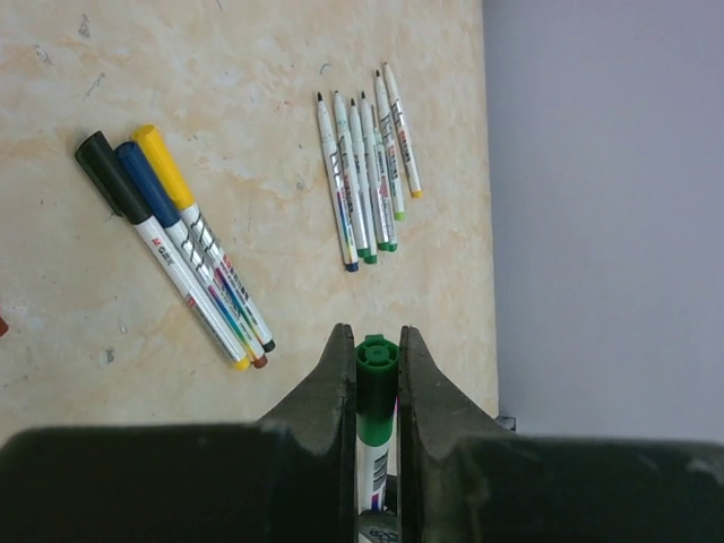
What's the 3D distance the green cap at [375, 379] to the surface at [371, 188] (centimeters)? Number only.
31.6
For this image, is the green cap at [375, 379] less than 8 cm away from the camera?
no
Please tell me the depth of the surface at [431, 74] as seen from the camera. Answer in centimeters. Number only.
55.3
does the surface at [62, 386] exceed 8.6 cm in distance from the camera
yes
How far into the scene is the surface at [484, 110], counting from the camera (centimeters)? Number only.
72.4
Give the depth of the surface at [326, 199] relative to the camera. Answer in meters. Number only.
0.368
